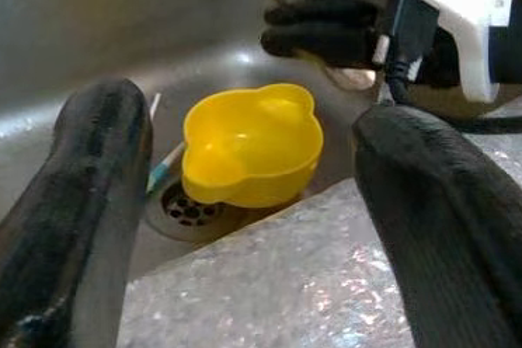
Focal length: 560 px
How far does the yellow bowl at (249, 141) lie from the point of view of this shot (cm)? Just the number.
44.9

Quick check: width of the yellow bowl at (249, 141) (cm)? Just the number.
10.5

